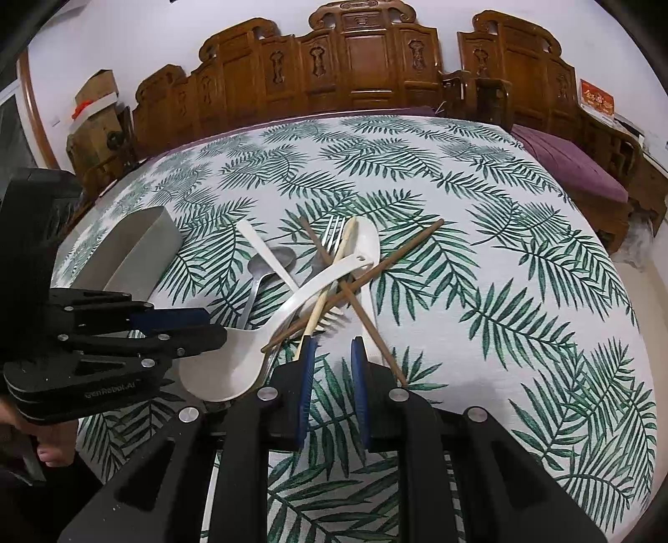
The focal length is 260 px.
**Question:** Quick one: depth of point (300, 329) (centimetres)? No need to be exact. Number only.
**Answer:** 18

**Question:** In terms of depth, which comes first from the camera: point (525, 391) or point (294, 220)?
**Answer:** point (525, 391)

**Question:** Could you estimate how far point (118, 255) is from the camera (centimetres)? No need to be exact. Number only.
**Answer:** 28

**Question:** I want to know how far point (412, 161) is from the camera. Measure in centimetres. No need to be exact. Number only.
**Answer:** 35

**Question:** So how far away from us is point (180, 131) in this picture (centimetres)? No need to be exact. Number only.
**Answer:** 128

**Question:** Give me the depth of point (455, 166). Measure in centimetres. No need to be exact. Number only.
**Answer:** 33

